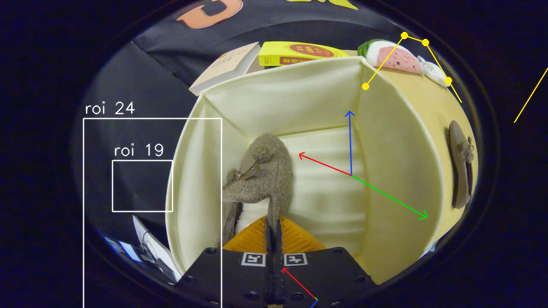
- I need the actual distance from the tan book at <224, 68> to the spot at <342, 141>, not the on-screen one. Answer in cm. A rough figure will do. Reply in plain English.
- About 34 cm apart.
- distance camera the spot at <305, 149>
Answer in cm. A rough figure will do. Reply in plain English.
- That's 23 cm.
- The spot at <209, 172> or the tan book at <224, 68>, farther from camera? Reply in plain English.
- The tan book at <224, 68>, I'd say.
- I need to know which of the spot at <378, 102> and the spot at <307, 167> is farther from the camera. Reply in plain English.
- My answer is the spot at <307, 167>.
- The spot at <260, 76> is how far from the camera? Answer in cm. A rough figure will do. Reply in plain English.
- 12 cm or so.
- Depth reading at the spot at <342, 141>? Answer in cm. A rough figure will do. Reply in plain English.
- Around 21 cm.
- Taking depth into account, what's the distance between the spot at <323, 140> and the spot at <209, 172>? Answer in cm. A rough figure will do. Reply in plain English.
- Best guess: 18 cm.
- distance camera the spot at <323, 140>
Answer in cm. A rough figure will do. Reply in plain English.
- The camera is 22 cm from the spot at <323, 140>.
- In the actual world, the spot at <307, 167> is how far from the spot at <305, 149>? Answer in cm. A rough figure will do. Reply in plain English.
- Somewhere around 4 cm.
